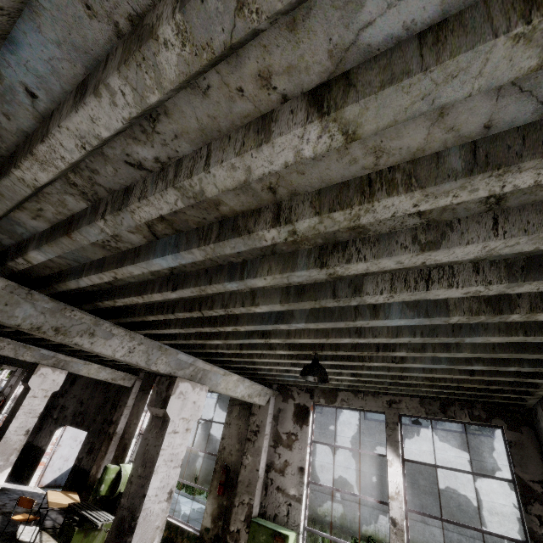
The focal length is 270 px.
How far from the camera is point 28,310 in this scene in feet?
10.6

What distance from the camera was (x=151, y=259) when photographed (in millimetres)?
2406

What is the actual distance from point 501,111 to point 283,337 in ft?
10.4

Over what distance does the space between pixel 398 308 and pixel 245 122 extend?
215 cm

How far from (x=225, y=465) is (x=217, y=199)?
24.4 ft

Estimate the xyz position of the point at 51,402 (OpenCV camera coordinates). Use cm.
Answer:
(-1033, 615, 1273)

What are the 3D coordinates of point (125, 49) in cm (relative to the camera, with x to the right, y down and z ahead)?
(-58, -88, 108)

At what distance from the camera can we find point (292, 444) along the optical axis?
646 cm

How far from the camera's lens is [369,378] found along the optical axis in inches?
193

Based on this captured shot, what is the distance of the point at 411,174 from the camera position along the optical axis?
1.35m

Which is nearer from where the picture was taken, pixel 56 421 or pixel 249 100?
pixel 249 100

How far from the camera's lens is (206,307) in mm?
3295

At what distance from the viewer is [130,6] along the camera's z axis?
1.03m

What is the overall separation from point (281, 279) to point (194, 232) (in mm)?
808

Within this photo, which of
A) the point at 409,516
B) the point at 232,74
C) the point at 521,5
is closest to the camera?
the point at 521,5

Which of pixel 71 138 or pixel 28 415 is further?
pixel 28 415

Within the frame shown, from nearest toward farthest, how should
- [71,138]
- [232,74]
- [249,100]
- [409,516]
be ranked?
[232,74] < [249,100] < [71,138] < [409,516]

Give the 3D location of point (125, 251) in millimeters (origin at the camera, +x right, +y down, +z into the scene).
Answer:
(-1430, -196, 2668)

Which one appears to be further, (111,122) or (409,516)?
(409,516)

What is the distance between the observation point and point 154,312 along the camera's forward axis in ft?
12.5

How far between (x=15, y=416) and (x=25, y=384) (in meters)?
0.82

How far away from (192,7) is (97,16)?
507 millimetres

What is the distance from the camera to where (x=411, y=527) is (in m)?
11.7
